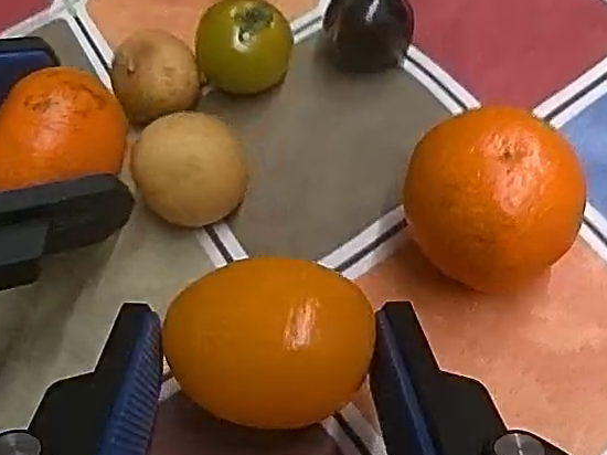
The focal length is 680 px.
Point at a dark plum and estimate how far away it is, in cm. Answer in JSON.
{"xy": [369, 28], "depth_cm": 18.1}
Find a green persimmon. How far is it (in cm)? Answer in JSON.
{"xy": [245, 42], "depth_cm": 18.4}
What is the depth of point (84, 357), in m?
0.15
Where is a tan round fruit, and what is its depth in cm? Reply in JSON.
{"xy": [192, 169], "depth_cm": 15.7}
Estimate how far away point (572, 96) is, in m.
0.18
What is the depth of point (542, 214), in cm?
12.5
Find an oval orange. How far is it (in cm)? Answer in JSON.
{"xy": [269, 344], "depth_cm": 10.4}
